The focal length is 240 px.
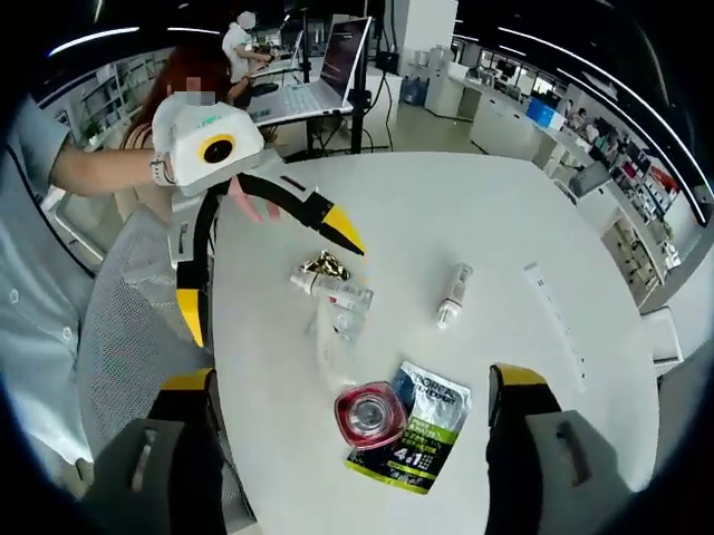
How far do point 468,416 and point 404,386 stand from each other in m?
0.103

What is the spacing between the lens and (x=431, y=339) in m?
0.304

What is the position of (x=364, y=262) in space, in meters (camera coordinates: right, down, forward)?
(0.017, -0.008, 0.373)

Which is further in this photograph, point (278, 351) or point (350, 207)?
point (350, 207)

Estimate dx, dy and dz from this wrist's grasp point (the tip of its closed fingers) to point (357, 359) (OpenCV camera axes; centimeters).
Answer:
(-0.6, 6.2, 15.7)

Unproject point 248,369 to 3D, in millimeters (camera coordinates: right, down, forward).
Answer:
(-138, 134, 265)

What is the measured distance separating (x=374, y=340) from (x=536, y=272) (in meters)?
0.375

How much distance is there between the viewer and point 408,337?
1.002 feet

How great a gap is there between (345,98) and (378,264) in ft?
1.297

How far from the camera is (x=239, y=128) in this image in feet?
0.418

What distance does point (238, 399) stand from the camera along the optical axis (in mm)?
240

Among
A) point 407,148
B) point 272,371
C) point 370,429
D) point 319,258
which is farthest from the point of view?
point 407,148

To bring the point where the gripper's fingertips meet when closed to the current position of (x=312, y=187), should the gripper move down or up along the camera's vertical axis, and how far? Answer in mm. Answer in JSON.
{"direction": "up", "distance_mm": 126}

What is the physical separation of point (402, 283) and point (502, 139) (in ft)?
8.705

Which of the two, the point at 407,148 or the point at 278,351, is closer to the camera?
the point at 278,351

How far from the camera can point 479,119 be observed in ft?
7.120

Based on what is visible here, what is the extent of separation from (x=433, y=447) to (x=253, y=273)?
1.179 feet

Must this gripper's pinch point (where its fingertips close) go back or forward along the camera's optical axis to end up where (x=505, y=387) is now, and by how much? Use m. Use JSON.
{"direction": "back", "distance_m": 0.055}

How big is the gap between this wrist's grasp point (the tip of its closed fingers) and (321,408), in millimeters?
173

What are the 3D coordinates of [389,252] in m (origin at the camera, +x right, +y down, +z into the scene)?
(0.061, -0.025, 0.389)

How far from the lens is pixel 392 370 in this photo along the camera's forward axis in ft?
0.913

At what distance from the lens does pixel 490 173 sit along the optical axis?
0.594m

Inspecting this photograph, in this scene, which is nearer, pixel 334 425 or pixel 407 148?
pixel 334 425

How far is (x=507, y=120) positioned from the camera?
176.3 centimetres

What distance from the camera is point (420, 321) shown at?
1.049 feet

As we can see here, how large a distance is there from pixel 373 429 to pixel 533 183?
89.7cm

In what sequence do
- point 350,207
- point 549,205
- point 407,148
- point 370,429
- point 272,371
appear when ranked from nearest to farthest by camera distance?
point 370,429, point 272,371, point 350,207, point 549,205, point 407,148
